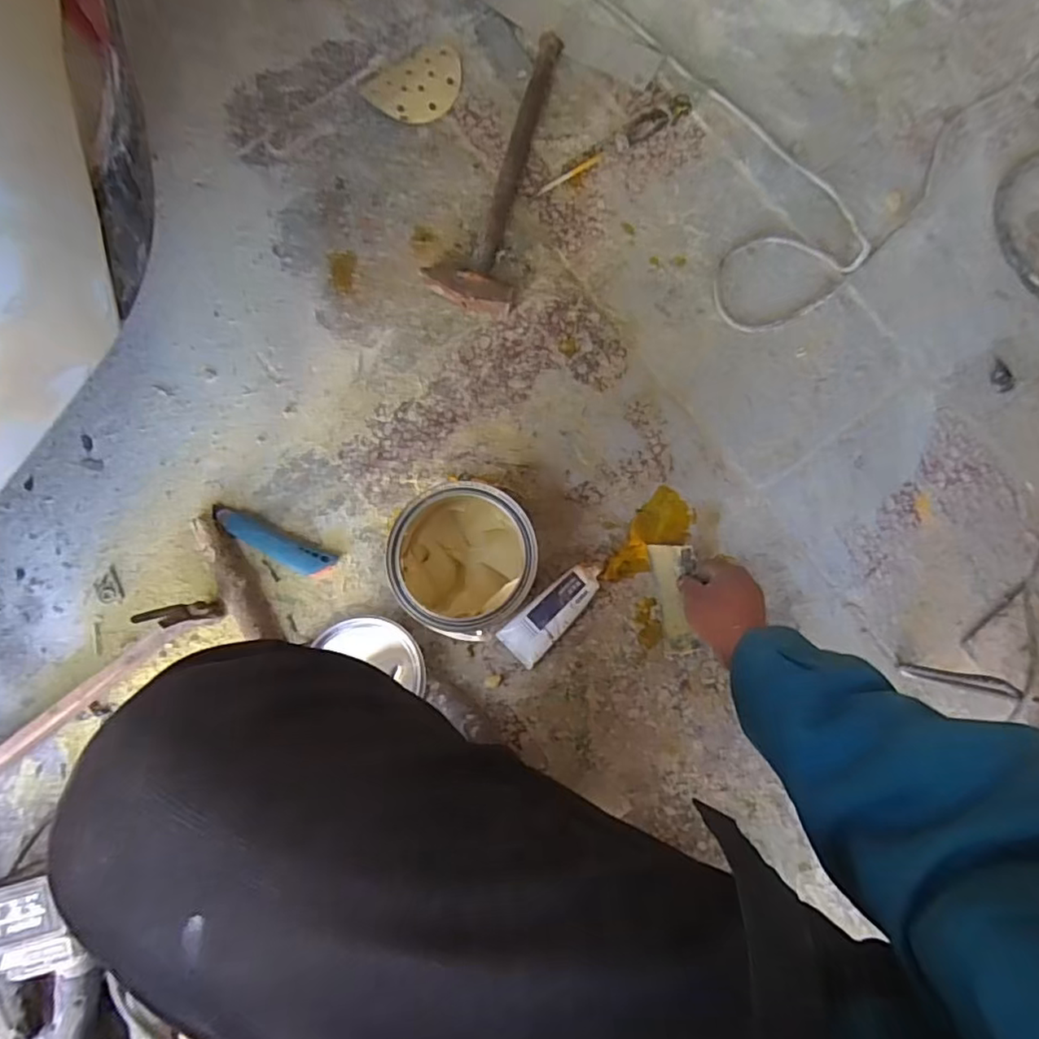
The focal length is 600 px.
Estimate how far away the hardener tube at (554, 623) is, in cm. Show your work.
Opposite edges: (598, 567), (511, 654)
Actual size across the view ≈ 14.8 cm
Size in the image = √((598 − 511)² + (654 − 567)²) = 123 px
Distance from the camera = focal length × actual size ÷ size in the image = 600 × 14.8 ÷ 123 = 72.2 cm
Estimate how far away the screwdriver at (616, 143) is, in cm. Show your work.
Opposite edges: (536, 193), (691, 104)
Actual size across the view ≈ 24.3 cm
Size in the image = √((691 − 536)² + (193 − 104)²) = 179 px
Distance from the camera = focal length × actual size ÷ size in the image = 600 × 24.3 ÷ 179 = 81.5 cm
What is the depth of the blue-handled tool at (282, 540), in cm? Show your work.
Opposite edges: (213, 511), (331, 568)
Actual size across the view ≈ 16.1 cm
Size in the image = √((331 − 213)² + (568 − 511)²) = 131 px
Distance from the camera = focal length × actual size ÷ size in the image = 600 × 16.1 ÷ 131 = 73.7 cm
